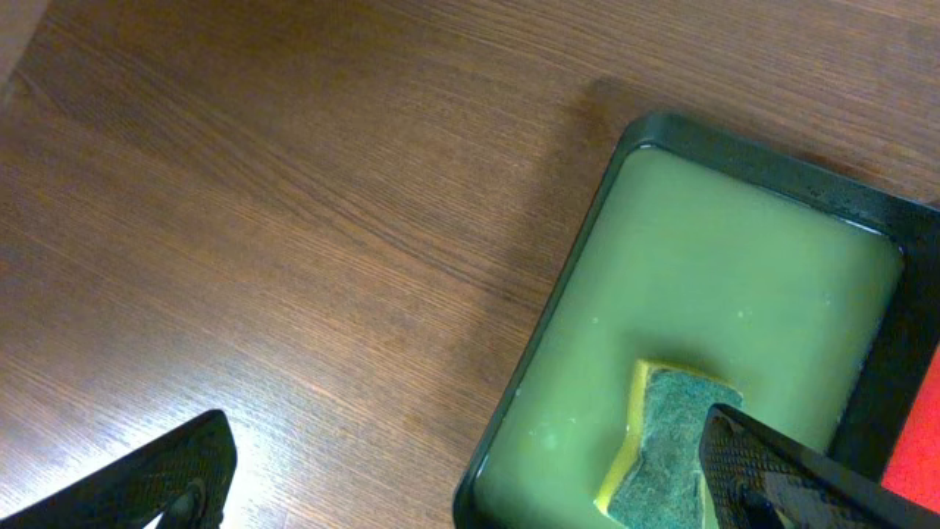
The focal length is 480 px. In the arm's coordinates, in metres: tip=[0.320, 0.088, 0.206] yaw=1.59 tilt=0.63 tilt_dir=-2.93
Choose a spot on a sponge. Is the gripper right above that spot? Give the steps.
Sponge: at (651, 497)
Spot straight below the gripper: (513, 376)
Error right in the image ≈ 0.075 m
Error up in the image ≈ -0.064 m
Image right, in the arm's axes = (cos(yaw), sin(yaw)) = (cos(1.59), sin(1.59)) = (-0.019, 1.000)
Image up, in the arm's axes = (-sin(yaw), cos(yaw)) = (-1.000, -0.019)
Move = error right × image right + error up × image up = 0.075 × (-0.019, 1.000) + (-0.064) × (-1.000, -0.019) = (0.063, 0.076) m
Target = tip + move = (0.320, 0.088) + (0.063, 0.076) = (0.383, 0.164) m
Distance to move = √(0.063² + 0.076²) = 0.099 m
Lined up (within 0.02 m)? 0.099 ≥ 0.02, so no
